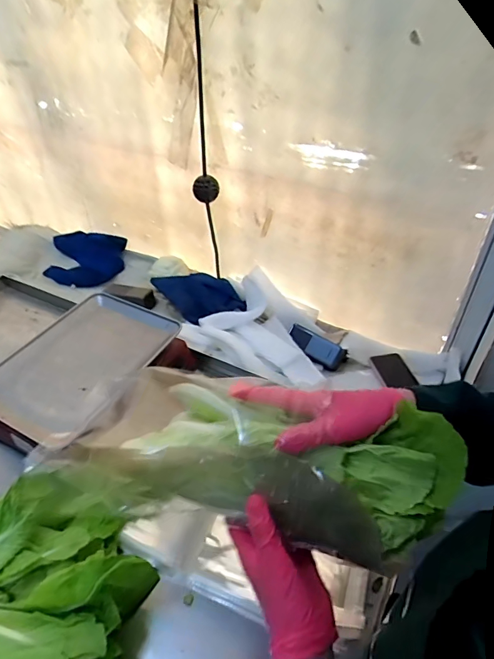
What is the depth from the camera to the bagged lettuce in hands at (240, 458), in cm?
42.4
